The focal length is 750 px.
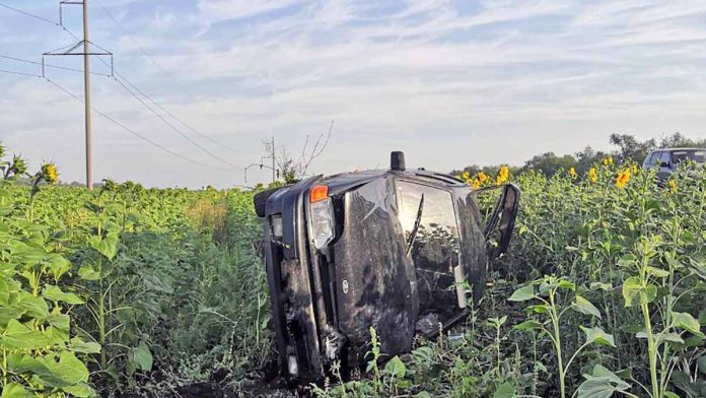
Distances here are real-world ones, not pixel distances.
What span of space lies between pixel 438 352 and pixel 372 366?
2.50ft

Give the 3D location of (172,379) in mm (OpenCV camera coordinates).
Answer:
(-1267, 1267, 5250)

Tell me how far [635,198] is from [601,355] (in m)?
1.67

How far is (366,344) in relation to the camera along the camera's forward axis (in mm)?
4496

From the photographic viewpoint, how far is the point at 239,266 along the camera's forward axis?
7.71 metres

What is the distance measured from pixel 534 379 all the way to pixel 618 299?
3.77 feet

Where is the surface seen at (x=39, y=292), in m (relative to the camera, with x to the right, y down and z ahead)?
(-2.13, 0.64, 5.05)

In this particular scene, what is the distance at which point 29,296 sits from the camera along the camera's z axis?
3.79 m

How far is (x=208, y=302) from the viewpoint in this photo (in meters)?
6.49

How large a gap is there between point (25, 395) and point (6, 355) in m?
0.40

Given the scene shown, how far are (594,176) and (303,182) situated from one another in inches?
204

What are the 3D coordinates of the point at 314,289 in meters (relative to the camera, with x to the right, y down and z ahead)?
(-0.23, 0.54, 4.43)

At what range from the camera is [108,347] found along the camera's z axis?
18.1 ft

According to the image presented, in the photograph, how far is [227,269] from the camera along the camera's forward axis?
742cm

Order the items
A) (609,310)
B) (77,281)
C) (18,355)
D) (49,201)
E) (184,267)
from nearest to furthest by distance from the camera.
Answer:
(18,355) < (609,310) < (77,281) < (184,267) < (49,201)

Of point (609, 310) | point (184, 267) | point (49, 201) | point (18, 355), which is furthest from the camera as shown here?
point (49, 201)

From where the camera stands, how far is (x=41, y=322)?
436 centimetres

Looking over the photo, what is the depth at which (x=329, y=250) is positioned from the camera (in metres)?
4.46

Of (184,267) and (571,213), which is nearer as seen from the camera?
(571,213)

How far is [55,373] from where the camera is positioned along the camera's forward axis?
3.74m

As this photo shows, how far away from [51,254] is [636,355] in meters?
3.59

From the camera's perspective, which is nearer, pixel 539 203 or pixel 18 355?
pixel 18 355

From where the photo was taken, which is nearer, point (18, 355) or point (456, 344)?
point (18, 355)
